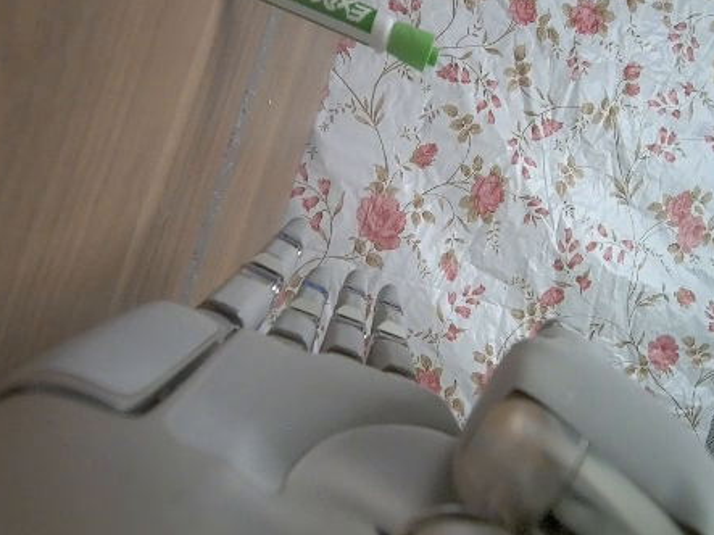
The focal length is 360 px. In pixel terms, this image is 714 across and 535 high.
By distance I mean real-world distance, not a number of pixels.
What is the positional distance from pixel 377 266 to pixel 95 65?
0.444 metres

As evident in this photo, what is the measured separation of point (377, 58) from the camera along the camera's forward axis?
554 millimetres

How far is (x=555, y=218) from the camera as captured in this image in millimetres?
574

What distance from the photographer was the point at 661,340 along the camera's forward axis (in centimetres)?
59.2

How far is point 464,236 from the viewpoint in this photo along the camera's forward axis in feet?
1.875

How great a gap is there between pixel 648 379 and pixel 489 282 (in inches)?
12.99

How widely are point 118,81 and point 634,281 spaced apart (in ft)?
2.370

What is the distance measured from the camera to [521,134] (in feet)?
1.886

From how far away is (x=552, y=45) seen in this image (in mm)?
574

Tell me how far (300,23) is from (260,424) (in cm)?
36.3

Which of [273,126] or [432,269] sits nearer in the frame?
[273,126]

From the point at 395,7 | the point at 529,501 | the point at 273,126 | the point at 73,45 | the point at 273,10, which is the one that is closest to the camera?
the point at 529,501

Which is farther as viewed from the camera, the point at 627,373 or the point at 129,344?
the point at 627,373

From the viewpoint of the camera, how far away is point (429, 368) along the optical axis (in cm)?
56.3

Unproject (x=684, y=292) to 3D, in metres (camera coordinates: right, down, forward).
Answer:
(0.572, 0.041, 0.593)

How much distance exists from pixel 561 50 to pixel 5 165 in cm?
70.7

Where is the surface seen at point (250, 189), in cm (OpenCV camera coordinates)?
(-10.0, -6.9, 34.8)

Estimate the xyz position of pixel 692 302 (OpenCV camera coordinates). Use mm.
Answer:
(588, 56, 594)

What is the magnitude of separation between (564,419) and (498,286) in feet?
1.853

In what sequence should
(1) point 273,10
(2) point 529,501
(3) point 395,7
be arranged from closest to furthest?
(2) point 529,501
(1) point 273,10
(3) point 395,7

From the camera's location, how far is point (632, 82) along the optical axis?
58.6 cm

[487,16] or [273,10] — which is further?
[487,16]

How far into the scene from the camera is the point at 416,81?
56.0cm
